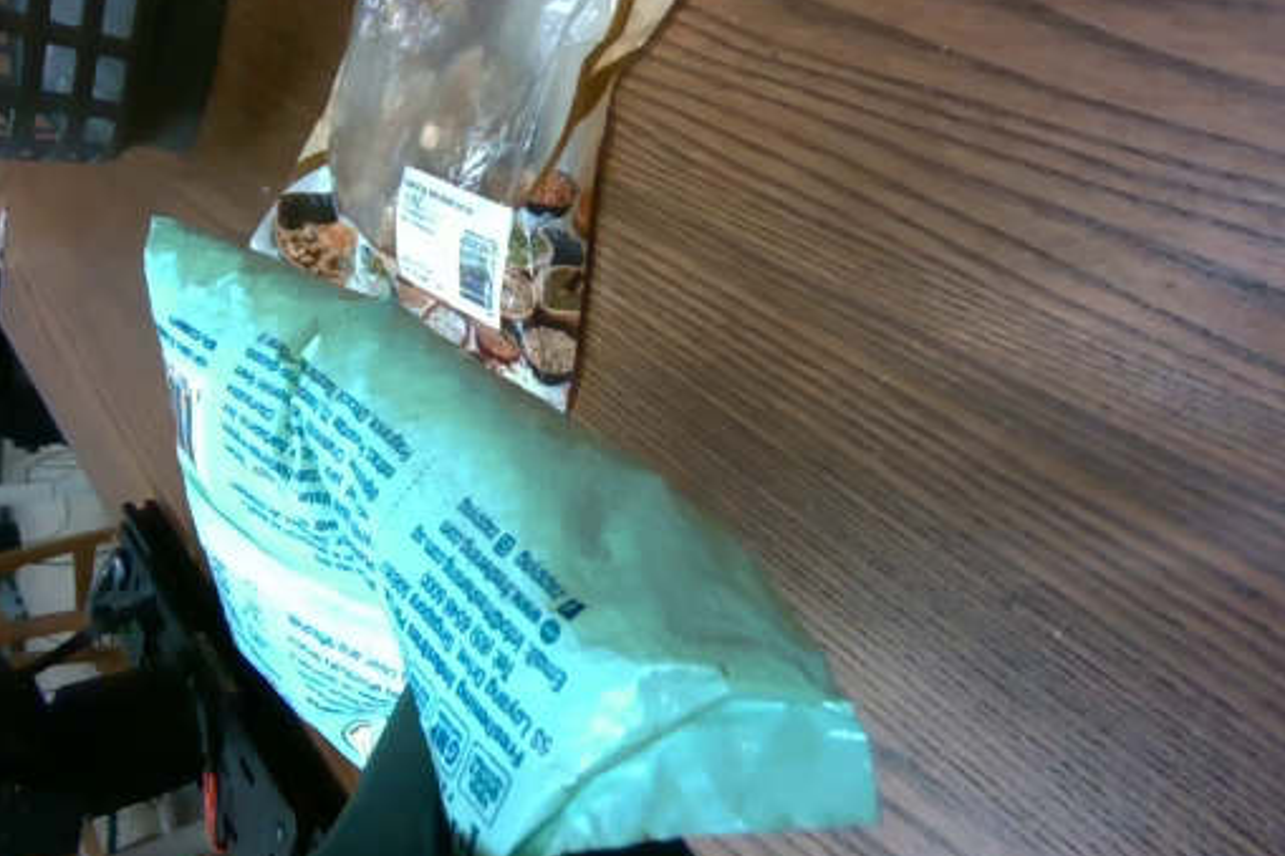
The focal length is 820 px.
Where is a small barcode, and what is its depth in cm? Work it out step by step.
Location: (475, 243)
Endpoints: (478, 236), (478, 306)
Size in pixels = 306 - 236 = 70 px
True size ≈ 2.2 cm
Depth = focal length * true size / size in pixels = 820 * 2.2 / 70 = 25.8 cm
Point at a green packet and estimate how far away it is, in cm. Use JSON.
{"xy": [458, 559], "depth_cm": 7.8}
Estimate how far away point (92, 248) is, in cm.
58.9
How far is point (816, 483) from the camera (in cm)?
20.9
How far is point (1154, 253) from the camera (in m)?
0.158
